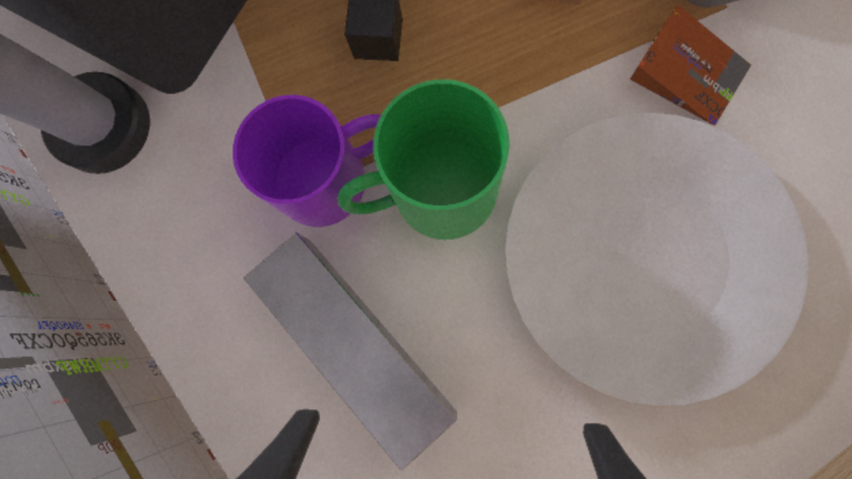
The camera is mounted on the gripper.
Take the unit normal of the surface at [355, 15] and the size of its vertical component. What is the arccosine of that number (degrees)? Around 0 degrees.
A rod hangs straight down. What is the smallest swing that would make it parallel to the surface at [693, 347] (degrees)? Around 71 degrees.
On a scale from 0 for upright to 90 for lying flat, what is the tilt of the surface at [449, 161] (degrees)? Around 90 degrees.
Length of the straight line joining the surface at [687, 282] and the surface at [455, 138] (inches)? Around 9 inches.
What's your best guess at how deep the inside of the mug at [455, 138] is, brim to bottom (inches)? Around 4 inches.
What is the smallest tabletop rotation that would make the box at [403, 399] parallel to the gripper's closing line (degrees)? Around 46 degrees.
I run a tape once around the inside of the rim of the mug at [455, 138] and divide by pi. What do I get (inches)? Around 3 inches.
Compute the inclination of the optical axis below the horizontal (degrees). Around 79 degrees.
